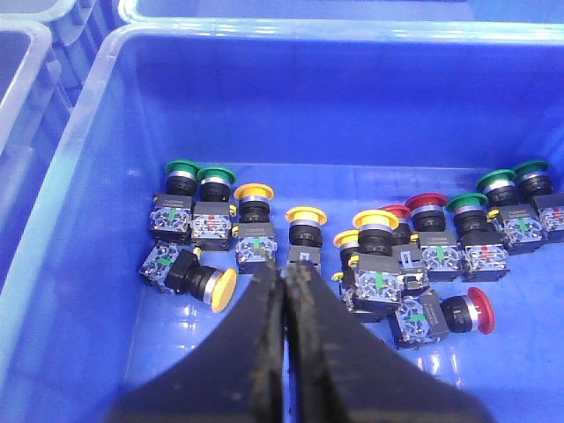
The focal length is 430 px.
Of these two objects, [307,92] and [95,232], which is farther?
[307,92]

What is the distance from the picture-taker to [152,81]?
1.195ft

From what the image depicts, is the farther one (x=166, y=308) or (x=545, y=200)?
(x=545, y=200)

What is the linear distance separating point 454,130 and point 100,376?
1.189 ft

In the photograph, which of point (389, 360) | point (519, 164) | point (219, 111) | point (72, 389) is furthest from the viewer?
point (519, 164)

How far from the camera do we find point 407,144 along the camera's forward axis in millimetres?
432

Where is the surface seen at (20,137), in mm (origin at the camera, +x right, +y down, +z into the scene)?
(-173, -36, 287)

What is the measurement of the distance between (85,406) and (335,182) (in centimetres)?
28.9

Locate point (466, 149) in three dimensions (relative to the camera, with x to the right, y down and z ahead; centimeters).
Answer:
(18.5, -4.3, 43.7)

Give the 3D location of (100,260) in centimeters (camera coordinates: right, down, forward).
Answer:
(-12.4, 4.7, 29.6)

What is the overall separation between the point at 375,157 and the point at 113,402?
0.319m

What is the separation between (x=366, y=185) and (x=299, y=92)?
12.9cm

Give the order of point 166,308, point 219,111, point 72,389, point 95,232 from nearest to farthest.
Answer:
point 72,389
point 95,232
point 166,308
point 219,111

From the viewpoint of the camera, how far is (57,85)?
34.4 cm

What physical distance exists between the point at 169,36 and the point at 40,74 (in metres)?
0.097

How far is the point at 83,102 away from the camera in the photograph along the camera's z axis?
0.947ft

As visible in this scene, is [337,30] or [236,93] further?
[236,93]

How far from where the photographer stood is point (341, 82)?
36.7 centimetres

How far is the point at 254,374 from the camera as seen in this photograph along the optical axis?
60mm

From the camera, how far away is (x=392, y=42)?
1.104 feet

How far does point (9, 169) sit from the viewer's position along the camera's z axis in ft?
0.895

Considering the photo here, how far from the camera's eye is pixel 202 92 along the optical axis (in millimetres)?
377

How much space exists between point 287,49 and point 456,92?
0.498 ft
